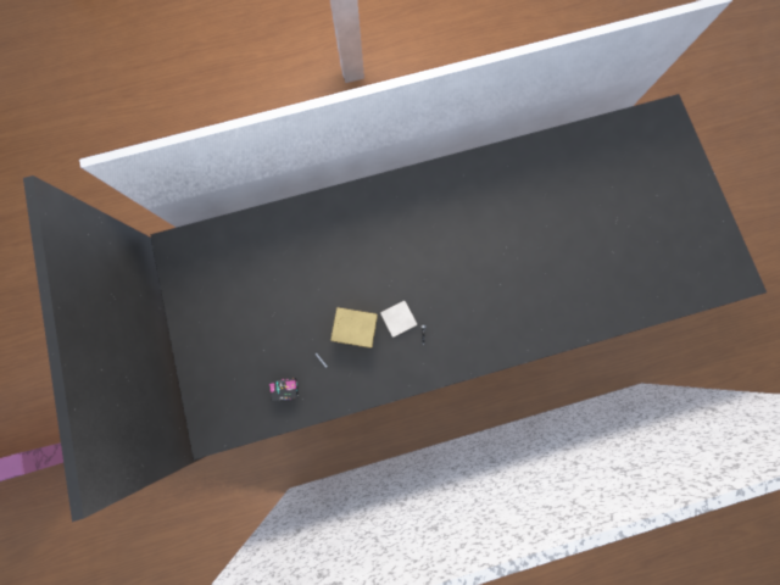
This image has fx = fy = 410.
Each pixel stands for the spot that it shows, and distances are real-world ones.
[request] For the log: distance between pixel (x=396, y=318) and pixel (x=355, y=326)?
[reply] 12 cm.
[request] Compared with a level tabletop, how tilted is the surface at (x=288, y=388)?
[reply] 1 degree.
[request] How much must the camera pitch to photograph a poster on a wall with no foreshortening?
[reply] 80 degrees.
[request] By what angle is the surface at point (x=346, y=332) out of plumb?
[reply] 83 degrees.
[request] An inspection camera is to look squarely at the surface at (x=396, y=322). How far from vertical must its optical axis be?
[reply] 0 degrees.
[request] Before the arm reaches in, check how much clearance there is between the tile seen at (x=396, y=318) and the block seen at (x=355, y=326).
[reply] 1 cm.
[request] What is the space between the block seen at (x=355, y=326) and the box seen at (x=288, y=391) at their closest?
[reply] 13 cm.
